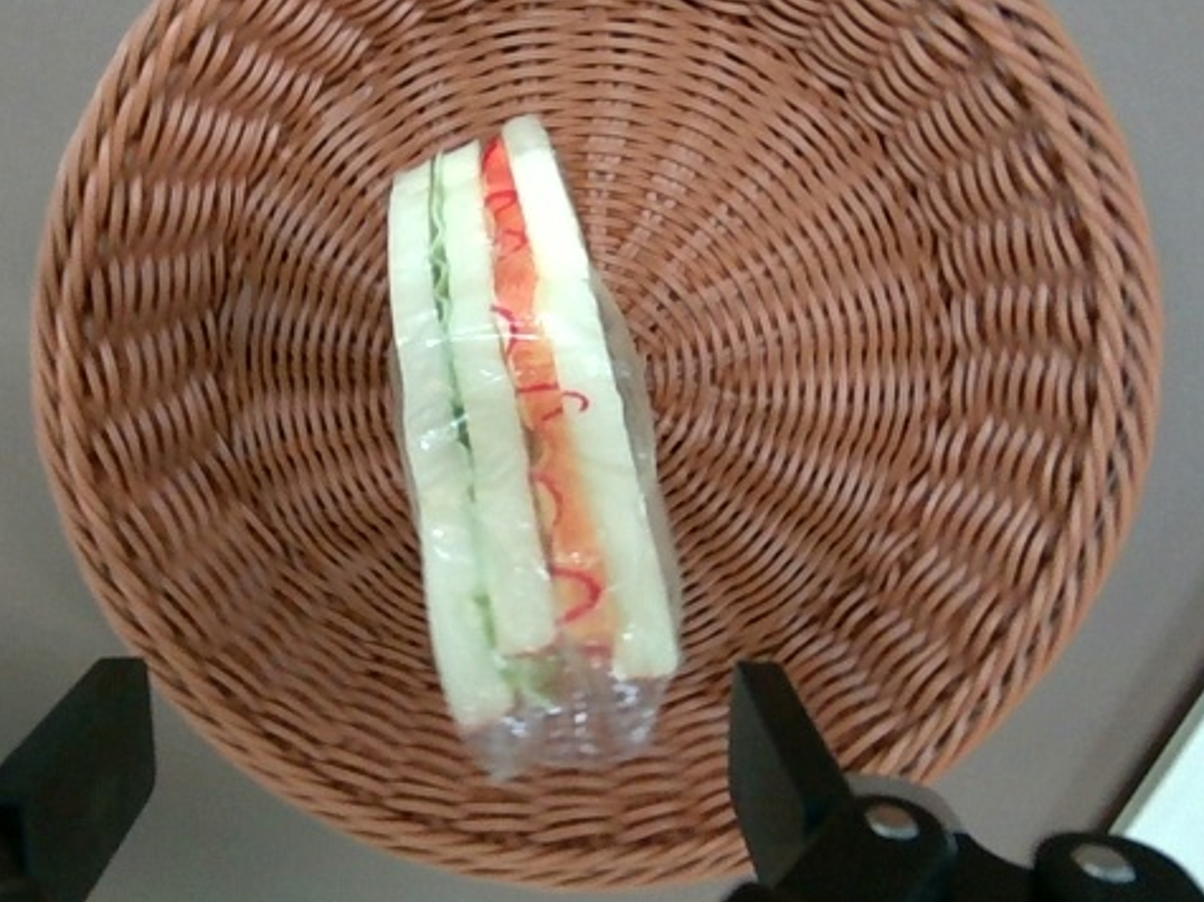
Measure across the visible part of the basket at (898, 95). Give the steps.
Physical size ≈ 28.8 cm
Opposite edges: (92, 585), (1094, 84)
Size in the image = √((1094 − 92)² + (585 − 84)²) = 1120 px
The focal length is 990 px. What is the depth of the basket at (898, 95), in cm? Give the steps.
Depth = focal length × physical size ÷ size in the image = 990 × 28.8 ÷ 1120 = 25.5 cm
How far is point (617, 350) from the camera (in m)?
0.23
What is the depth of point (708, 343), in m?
0.29
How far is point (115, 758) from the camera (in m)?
0.14
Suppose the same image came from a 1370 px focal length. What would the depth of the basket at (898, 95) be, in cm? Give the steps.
Depth = focal length × physical size ÷ size in the image = 1370 × 28.8 ÷ 1120 = 35.2 cm
